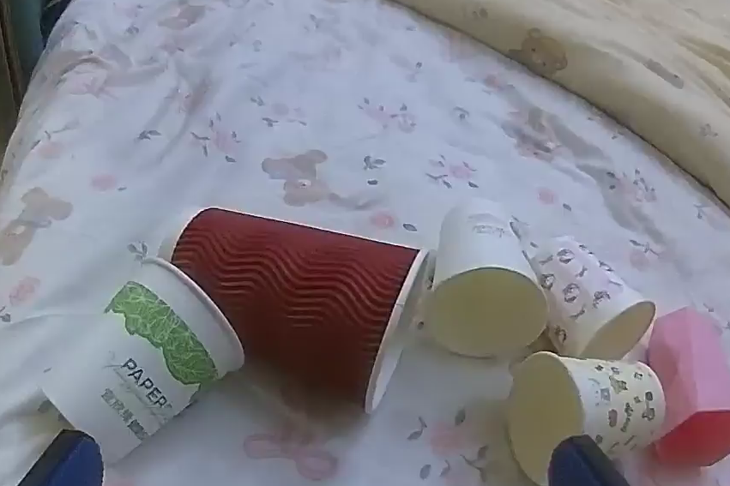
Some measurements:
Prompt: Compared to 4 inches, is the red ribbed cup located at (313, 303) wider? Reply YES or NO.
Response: NO

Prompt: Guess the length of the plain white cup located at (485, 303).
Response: roughly 4 inches

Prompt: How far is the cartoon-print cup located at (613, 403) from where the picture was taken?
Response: roughly 9 inches

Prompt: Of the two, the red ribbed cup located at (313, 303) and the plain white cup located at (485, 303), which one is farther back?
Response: the plain white cup

